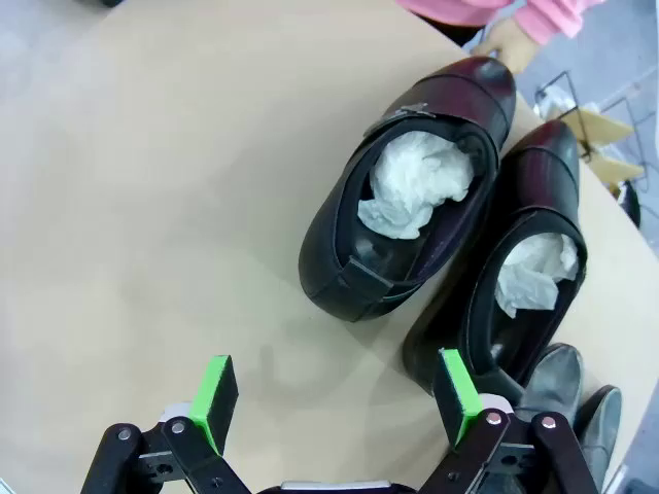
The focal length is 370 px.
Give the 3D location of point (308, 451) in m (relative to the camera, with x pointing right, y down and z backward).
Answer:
(-0.015, 0.142, -0.245)

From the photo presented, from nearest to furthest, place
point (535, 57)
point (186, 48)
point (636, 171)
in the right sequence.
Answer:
point (186, 48) → point (636, 171) → point (535, 57)

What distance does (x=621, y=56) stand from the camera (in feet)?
5.75

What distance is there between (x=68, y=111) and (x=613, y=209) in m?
0.55

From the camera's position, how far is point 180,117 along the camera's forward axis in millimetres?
267

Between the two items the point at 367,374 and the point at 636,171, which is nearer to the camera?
the point at 367,374

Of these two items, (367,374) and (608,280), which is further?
(608,280)

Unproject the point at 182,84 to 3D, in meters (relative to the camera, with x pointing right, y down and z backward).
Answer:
(-0.121, -0.140, -0.271)

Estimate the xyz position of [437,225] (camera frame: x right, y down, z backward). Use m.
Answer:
(0.062, -0.017, -0.211)

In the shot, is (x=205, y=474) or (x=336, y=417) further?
(x=336, y=417)

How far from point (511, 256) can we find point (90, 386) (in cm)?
31.4

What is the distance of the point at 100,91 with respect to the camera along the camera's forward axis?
0.26m

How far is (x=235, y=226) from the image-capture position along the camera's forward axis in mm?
261

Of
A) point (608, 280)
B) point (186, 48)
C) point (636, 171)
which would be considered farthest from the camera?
point (636, 171)

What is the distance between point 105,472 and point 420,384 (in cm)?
21.9

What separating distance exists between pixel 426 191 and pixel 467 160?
0.03 meters

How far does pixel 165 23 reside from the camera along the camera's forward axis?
27.7 cm

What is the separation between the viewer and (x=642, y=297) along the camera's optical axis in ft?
1.05

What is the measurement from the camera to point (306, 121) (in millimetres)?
282

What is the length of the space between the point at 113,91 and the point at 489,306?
0.33 m

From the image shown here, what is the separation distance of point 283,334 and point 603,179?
148.1 cm

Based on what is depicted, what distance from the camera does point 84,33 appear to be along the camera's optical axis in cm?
26.3

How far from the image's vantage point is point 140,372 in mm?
234
